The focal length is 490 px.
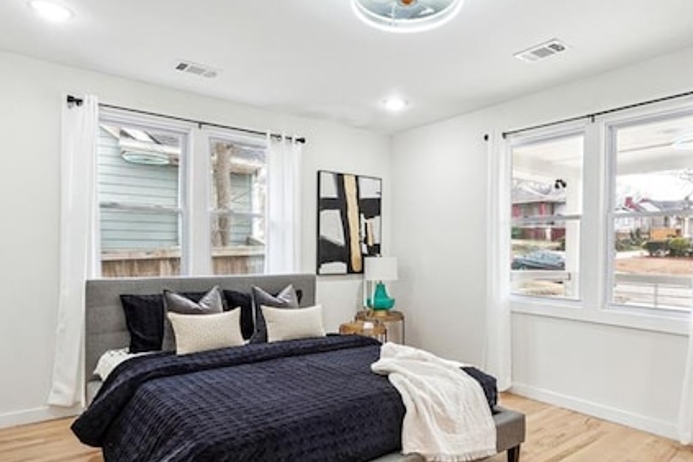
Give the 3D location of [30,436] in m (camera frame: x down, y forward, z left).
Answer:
(1.36, 3.48, 2.06)

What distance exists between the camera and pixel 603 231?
3523mm

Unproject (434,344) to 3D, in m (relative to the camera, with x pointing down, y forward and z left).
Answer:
(1.18, 4.92, -0.93)

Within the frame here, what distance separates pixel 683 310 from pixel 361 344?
7.48 ft

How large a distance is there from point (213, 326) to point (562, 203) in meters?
2.91

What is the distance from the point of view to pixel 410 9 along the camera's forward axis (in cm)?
239

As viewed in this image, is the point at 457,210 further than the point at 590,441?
Yes

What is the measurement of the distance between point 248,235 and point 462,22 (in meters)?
2.81

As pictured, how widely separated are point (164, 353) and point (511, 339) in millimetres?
2771

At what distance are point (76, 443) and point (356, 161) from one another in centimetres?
342

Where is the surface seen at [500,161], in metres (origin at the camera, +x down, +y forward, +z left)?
(-0.62, 4.20, -1.38)

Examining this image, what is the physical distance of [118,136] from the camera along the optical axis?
13.8ft

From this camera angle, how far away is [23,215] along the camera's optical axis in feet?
12.2

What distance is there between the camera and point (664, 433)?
3014 millimetres

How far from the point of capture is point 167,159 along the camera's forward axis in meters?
4.40

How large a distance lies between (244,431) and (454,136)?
3.58 metres

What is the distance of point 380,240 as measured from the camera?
545cm

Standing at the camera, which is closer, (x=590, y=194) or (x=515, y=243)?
(x=590, y=194)

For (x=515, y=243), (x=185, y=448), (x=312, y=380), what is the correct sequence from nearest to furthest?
1. (x=185, y=448)
2. (x=312, y=380)
3. (x=515, y=243)

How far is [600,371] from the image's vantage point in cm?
345

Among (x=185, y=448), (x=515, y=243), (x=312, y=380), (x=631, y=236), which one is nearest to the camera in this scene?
(x=185, y=448)

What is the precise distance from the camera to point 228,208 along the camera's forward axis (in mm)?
4622

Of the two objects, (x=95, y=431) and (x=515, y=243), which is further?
(x=515, y=243)
